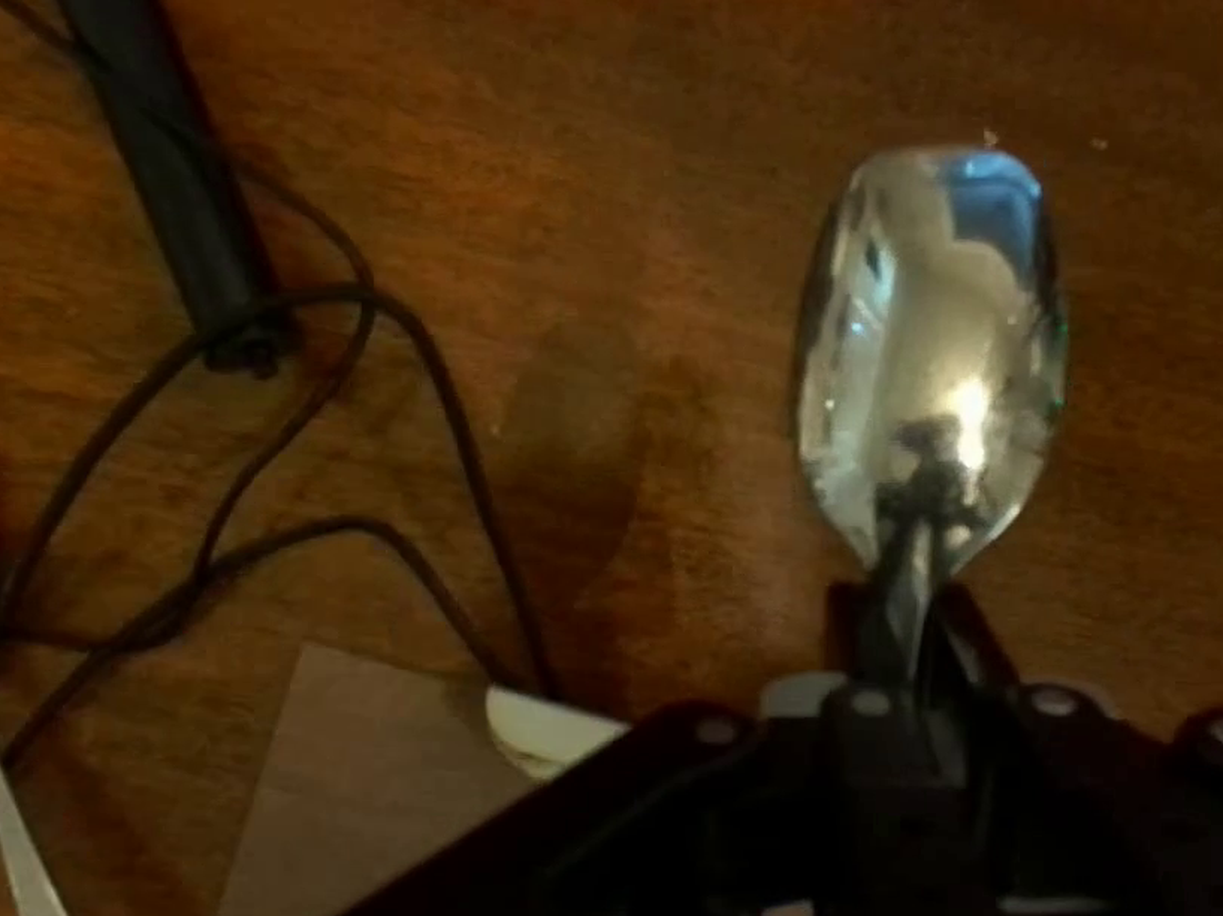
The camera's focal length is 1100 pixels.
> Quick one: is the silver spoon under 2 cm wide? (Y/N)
N
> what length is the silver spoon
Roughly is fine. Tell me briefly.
Along its longest axis, the silver spoon measures 7 cm.
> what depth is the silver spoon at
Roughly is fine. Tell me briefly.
From the viewpoint of this photo, the silver spoon is 15 cm away.
